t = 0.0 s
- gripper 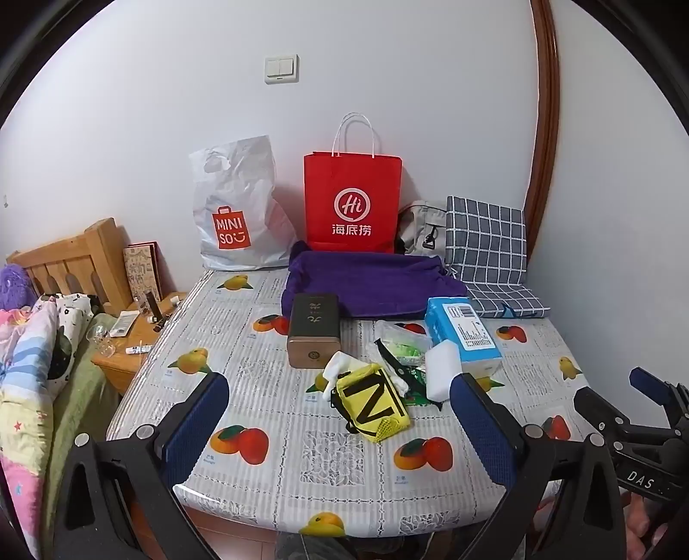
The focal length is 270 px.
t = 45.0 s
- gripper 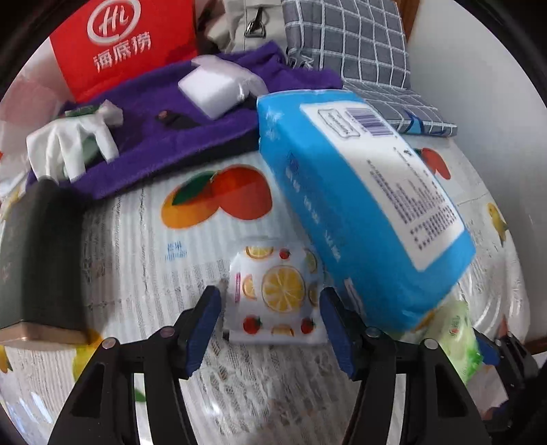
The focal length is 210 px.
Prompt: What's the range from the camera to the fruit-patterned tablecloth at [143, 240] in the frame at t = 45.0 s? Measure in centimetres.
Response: roughly 13.3 cm

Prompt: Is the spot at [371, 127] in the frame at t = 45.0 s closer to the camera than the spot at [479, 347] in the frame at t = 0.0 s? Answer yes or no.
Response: yes

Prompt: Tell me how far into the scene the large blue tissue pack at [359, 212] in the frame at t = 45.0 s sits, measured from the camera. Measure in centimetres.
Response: roughly 8.5 cm

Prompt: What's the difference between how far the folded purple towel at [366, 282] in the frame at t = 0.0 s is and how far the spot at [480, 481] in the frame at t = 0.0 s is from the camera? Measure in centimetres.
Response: roughly 35.6 cm

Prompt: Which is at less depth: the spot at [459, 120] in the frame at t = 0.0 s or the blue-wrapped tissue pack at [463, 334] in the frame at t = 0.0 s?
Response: the blue-wrapped tissue pack at [463, 334] in the frame at t = 0.0 s

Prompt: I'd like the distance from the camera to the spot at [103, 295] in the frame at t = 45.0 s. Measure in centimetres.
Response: roughly 11.3 cm

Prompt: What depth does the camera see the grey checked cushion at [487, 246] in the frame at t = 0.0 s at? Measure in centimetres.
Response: roughly 59.6 cm

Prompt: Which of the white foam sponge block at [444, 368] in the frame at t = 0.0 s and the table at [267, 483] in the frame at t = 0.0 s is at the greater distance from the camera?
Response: the white foam sponge block

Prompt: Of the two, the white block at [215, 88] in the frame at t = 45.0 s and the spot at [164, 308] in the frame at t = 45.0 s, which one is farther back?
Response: the white block at [215, 88] in the frame at t = 45.0 s

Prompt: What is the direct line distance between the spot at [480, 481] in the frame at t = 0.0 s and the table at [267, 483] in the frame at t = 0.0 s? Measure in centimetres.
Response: roughly 27.6 cm

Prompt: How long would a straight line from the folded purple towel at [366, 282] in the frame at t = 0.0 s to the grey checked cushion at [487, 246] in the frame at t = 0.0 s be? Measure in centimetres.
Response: roughly 33.2 cm

